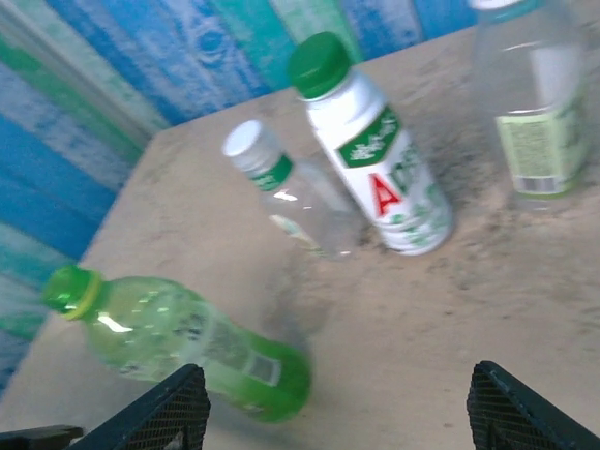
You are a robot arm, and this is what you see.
### A mislabeled point sits on the white cap at (246, 140) although it was supposed to mark the white bottle at (378, 166). Is the mistake an offset to the left or right?
Left

### Trading the positions of the white cap at (246, 140) and the white bottle at (378, 166), which of them, the white bottle at (378, 166) or the white cap at (246, 140), moves to the right?
The white cap

